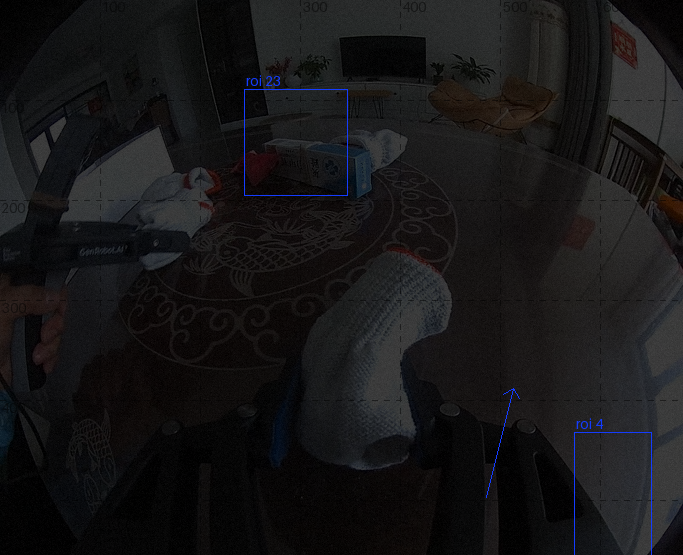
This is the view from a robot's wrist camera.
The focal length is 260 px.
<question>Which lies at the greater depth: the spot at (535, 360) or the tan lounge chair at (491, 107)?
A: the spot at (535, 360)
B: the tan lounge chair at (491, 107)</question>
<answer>B: the tan lounge chair at (491, 107)</answer>
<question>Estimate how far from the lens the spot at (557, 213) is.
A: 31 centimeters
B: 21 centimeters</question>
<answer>B: 21 centimeters</answer>
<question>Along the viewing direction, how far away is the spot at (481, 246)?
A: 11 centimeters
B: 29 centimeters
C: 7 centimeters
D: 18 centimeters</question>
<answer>D: 18 centimeters</answer>
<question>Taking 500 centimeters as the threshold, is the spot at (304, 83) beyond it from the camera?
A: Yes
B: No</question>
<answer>B: No</answer>
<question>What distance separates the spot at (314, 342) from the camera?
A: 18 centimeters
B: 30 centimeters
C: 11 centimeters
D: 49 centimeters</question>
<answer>C: 11 centimeters</answer>
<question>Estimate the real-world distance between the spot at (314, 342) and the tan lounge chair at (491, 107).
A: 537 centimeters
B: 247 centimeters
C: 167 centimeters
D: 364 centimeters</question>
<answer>C: 167 centimeters</answer>
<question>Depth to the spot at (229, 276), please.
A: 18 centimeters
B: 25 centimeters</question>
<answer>A: 18 centimeters</answer>
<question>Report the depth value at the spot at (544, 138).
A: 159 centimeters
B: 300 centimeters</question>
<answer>A: 159 centimeters</answer>
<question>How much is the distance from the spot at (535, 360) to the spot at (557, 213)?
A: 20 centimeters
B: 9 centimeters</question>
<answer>A: 20 centimeters</answer>
